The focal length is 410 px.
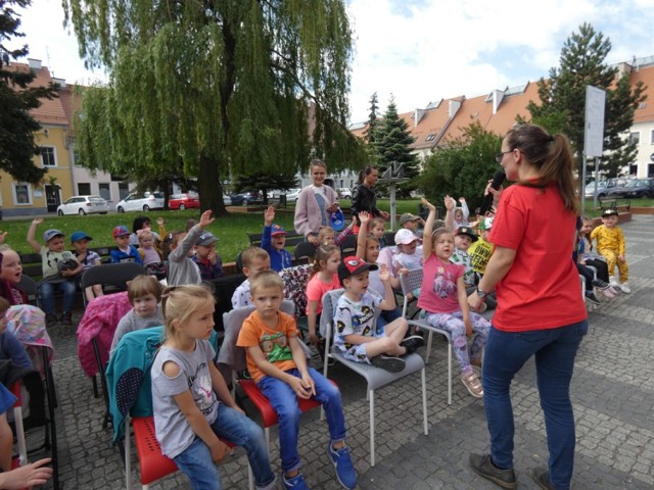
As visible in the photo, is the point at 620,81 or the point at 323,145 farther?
the point at 620,81

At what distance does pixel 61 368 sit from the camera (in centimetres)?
439

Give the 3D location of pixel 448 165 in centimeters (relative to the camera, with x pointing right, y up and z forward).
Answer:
(509, 333, 1717)

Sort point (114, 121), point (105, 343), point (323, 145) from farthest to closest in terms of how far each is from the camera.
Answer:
point (323, 145) → point (114, 121) → point (105, 343)

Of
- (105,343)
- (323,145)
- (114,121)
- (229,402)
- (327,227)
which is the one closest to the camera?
(229,402)

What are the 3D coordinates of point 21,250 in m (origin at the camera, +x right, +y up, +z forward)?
(-6.78, -0.12, 9.07)

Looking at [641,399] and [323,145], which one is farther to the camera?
[323,145]

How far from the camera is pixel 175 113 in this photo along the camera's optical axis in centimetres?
1200

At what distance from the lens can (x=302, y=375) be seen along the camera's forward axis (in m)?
2.75

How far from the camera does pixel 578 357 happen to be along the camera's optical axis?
442 centimetres

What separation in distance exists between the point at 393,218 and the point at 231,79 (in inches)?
300

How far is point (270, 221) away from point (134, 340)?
8.69 feet

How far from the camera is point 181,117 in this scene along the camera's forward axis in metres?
12.0

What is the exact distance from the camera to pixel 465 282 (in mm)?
4883

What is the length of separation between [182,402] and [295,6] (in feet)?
43.7

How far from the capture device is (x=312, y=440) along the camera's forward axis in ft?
10.0

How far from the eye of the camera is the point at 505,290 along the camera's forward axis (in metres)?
2.22

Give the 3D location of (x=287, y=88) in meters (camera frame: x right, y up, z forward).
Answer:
(-1.39, 5.55, 14.45)

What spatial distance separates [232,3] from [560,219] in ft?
45.0

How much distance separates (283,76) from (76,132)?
8.16 metres

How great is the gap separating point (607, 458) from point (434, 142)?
5815 cm

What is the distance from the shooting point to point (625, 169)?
37.5m

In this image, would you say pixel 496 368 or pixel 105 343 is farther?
pixel 105 343
